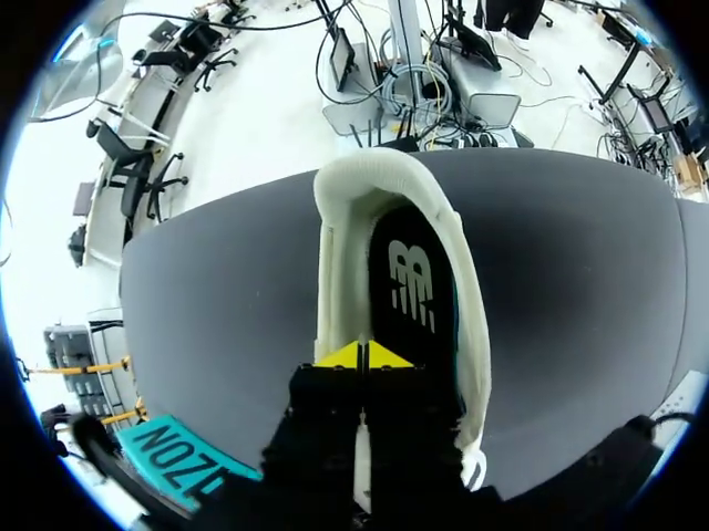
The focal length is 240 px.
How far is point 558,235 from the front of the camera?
0.149m

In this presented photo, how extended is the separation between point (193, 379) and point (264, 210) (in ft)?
0.916

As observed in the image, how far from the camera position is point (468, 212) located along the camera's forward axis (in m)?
0.175

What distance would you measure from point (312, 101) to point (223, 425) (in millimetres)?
1519

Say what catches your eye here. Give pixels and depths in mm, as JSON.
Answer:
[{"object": "shoe", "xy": [334, 254], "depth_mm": 127}]

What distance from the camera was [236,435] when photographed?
0.738 ft

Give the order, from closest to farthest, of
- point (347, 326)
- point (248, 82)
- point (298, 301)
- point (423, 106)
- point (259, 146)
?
point (347, 326) → point (298, 301) → point (423, 106) → point (259, 146) → point (248, 82)

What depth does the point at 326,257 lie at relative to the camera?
12.8cm

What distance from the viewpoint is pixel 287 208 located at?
22.1cm

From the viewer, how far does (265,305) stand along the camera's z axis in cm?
21.9

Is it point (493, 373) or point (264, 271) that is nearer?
point (493, 373)

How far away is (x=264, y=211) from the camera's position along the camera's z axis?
0.753ft

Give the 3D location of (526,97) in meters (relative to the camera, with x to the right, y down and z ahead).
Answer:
(0.946, -0.921, 0.812)

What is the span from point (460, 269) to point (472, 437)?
0.087 meters

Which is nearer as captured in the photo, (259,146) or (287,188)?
(287,188)

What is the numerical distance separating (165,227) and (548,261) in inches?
20.49

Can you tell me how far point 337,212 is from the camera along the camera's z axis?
123 millimetres

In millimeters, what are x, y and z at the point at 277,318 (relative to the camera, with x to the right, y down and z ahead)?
(-80, 56, 214)
